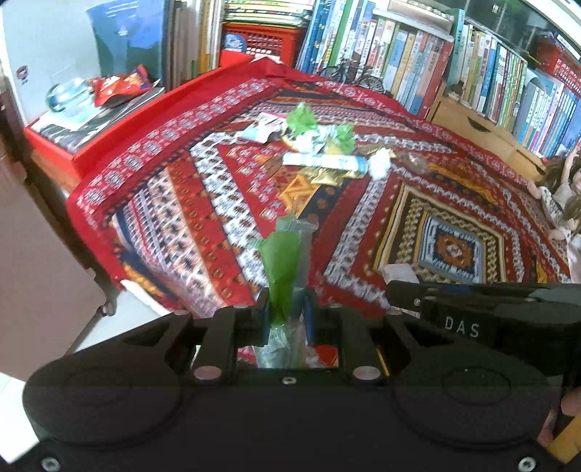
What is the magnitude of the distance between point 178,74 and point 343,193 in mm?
473

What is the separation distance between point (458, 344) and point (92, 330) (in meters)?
1.08

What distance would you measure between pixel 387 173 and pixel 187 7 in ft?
1.88

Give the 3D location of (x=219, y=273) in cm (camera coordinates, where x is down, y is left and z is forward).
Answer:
(4.6, 7.2, 27.5)

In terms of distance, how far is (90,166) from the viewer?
0.32 m

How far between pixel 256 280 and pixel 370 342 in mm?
213

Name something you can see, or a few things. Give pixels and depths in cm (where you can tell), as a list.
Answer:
- white-and-blue tube-like packet (327, 162): 36.8 cm
- red patterned woven cloth (189, 203): 32.4 cm
- crumpled green-and-clear plastic wrapper (287, 254)

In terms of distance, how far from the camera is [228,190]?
1.139 feet

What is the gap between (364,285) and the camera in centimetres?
28.6

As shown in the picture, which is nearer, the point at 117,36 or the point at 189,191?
the point at 189,191

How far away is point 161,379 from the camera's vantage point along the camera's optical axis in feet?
0.17

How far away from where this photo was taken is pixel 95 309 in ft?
2.40

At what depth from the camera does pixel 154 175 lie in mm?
345

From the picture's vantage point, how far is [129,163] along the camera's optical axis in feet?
1.10

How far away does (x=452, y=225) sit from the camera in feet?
1.22

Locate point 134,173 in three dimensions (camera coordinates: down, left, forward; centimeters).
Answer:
(-7.9, 22.0, 33.8)

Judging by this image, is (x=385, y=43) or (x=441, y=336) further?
(x=385, y=43)

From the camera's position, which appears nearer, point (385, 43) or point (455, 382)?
point (455, 382)
